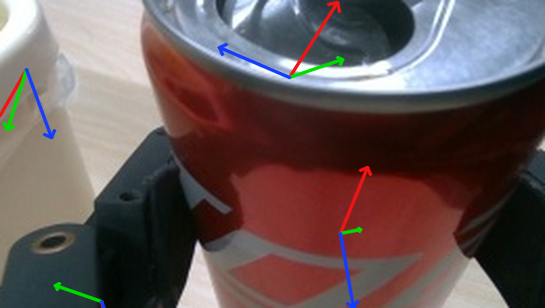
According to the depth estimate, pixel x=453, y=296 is 0.233 m from the camera.
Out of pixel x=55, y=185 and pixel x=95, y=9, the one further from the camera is pixel x=95, y=9.
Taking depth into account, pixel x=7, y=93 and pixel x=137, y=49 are 0.248 m apart.
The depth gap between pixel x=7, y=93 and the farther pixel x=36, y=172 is 0.025 m.
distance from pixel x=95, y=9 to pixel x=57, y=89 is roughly 0.286 m
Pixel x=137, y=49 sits 0.362 m from the camera.
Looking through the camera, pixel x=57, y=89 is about 0.148 m away.
